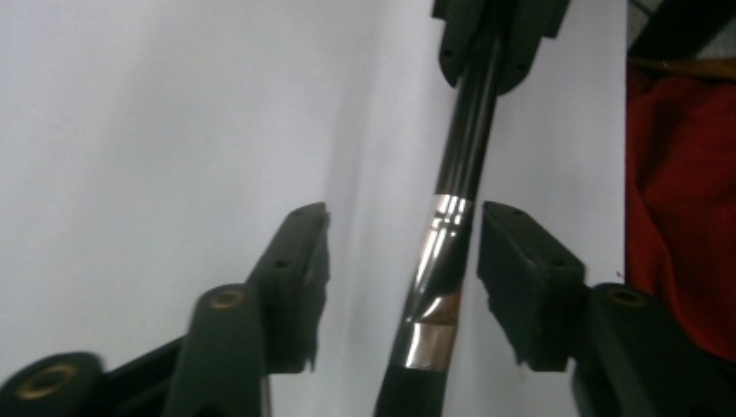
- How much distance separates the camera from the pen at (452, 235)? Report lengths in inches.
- 3.5 in
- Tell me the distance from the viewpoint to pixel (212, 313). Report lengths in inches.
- 2.5 in
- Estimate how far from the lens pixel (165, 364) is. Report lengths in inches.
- 2.4 in
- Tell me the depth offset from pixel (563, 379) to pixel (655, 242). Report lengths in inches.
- 2.3 in
